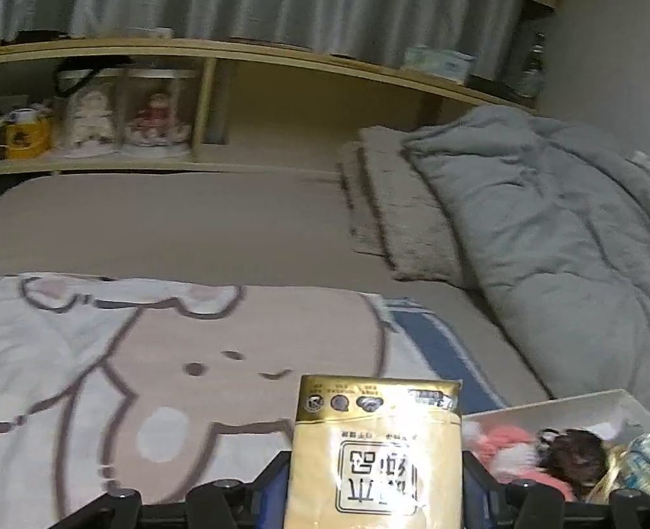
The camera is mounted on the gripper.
From the viewpoint of this photo, point column 624, row 205 is 75.5 cm away.
Of the yellow tissue pack at column 374, row 486 and point column 275, row 429, the more remote from the camera is point column 275, row 429.
From the look of it, the cartoon-print blanket at column 57, row 384 is 40.8 cm from the camera.
From the viewpoint of this photo, point column 508, row 41 is 140.1 cm away.
Comparing point column 606, row 201 with point column 563, row 43, the nearer to the camera is point column 606, row 201.
